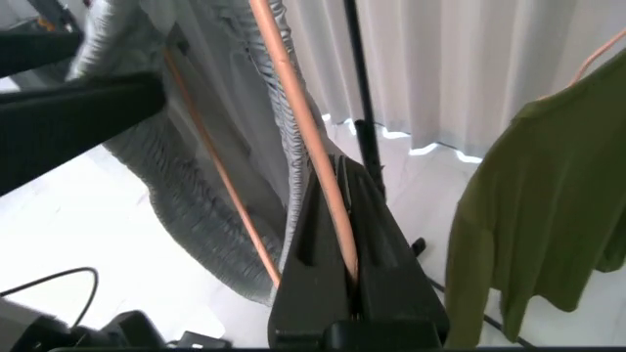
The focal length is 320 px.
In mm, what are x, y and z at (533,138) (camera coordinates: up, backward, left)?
(35, -303, -218)

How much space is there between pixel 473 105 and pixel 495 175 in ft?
3.43

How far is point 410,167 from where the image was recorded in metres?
1.52

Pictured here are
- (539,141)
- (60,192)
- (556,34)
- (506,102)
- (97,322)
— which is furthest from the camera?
(60,192)

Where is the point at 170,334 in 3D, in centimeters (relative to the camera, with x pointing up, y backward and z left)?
(-64.5, -125.0, 55.7)

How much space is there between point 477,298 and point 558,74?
2.841 ft

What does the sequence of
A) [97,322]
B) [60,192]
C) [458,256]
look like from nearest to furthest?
[458,256], [97,322], [60,192]

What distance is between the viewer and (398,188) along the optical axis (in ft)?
4.79

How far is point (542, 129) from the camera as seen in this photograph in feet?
0.97

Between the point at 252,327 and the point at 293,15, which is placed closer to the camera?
the point at 252,327

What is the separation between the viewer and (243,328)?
1.19 meters

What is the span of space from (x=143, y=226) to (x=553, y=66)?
192.7cm

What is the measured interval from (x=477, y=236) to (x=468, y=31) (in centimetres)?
93.3

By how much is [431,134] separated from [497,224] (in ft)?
3.94

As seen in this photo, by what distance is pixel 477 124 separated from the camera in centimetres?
128.5

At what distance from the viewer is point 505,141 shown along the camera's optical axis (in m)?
0.30

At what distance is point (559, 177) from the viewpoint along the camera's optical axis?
34.6cm

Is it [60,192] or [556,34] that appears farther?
[60,192]

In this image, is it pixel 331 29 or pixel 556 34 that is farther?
pixel 331 29

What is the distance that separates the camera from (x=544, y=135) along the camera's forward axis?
0.990 feet

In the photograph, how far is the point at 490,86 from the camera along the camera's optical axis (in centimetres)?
113.5

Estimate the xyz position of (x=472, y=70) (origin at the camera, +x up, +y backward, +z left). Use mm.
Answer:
(373, -1128, -589)

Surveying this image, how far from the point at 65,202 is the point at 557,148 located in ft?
8.65
